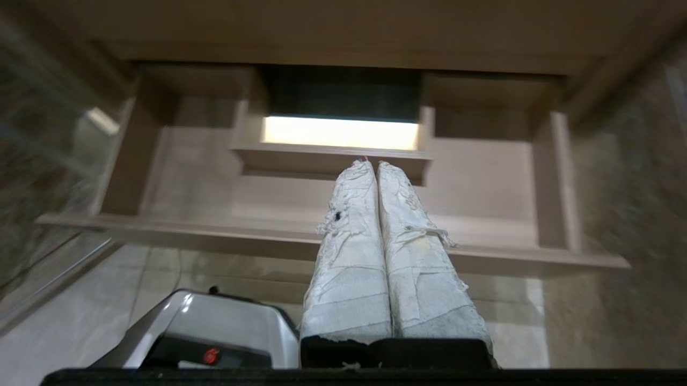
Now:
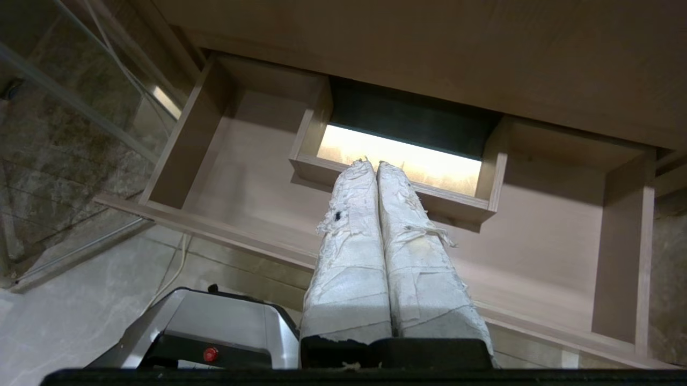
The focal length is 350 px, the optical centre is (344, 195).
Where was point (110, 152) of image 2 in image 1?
[57, 188]
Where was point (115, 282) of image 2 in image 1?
[84, 314]
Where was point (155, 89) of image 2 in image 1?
[93, 109]
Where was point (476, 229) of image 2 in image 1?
[421, 183]
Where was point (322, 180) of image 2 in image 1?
[269, 165]
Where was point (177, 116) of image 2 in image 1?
[117, 134]
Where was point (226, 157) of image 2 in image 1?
[172, 163]
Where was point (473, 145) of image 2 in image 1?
[406, 109]
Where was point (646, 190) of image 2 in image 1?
[556, 115]
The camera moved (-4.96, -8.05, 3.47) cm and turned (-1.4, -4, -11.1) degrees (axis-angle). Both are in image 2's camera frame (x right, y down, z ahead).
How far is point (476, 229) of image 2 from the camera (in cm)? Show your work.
In image 1: (421, 183)
Lens distortion: small
Without the rotation = (421, 183) rotated by (1.4, 4, 11.1) degrees = (449, 192)
Parallax in y = 192 - 229 = -37 px
Pixels from centre = 192 - 195 = -3 px
Depth = (focal length × move down - pixels from centre × move ahead) / parallax = (350 × (-8.05) - (-3) × 3.47) / (-37) = (-2817.5 - (-10.41)) / (-37) = -2807.09 / (-37) = 75.9 cm
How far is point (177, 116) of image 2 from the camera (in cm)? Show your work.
In image 1: (117, 134)
Lens distortion: small
Without the rotation = (117, 134) rotated by (1.4, 4, 11.1) degrees = (165, 89)
Parallax in y = 89 - 116 = -27 px
Pixels from centre = 89 - 195 = -106 px
Depth = (focal length × move down - pixels from centre × move ahead) / parallax = (350 × (-8.05) - (-106) × 3.47) / (-27) = (-2817.5 - (-367.82)) / (-27) = -2449.68 / (-27) = 90.7 cm
